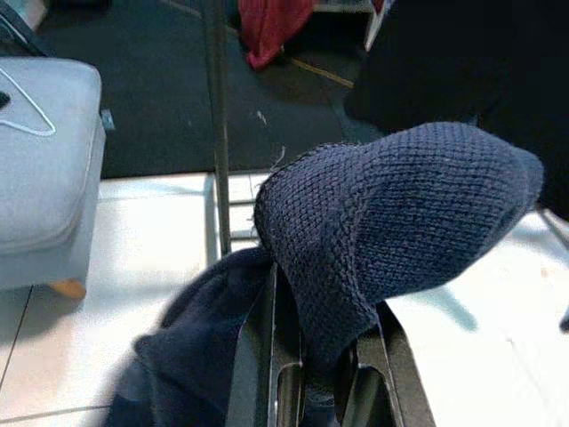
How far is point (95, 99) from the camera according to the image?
84.0 centimetres

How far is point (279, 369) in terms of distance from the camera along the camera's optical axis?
0.205ft

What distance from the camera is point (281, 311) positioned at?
0.07m

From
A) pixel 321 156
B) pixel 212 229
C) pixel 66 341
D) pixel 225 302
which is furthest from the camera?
pixel 212 229

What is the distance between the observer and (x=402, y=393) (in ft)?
0.21

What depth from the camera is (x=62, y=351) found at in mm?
793

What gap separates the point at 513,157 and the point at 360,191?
0.03 m

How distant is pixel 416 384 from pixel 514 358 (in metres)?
1.00

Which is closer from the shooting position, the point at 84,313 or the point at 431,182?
the point at 431,182

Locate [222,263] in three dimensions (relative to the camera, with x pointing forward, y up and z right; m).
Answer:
(0.133, -0.018, -0.023)

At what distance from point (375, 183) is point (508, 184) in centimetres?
2.3

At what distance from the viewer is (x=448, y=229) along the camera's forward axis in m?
0.06

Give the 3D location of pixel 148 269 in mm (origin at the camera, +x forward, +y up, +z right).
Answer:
(936, -141, -353)

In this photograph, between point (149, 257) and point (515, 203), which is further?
point (149, 257)

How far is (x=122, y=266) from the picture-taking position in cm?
93.5

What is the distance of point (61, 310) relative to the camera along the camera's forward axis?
85.0cm

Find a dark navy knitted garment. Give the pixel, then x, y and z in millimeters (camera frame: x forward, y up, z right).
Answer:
(391, 205), at (64, 2, 18)

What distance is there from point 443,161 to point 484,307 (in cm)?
103.8
